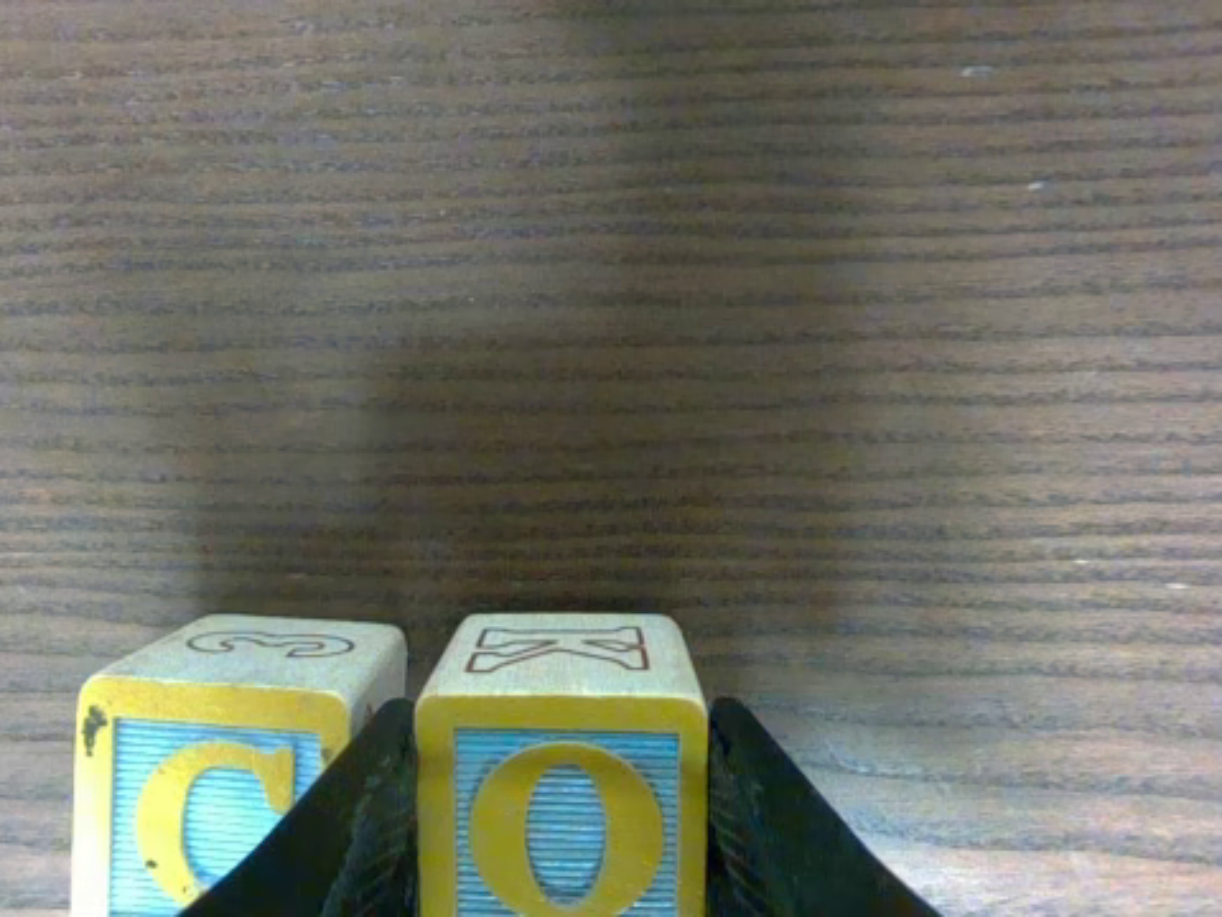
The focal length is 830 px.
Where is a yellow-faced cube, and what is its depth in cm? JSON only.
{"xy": [558, 711], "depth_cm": 8.0}
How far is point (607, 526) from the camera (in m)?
0.12
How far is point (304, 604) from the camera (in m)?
0.12
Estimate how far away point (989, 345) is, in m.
0.11
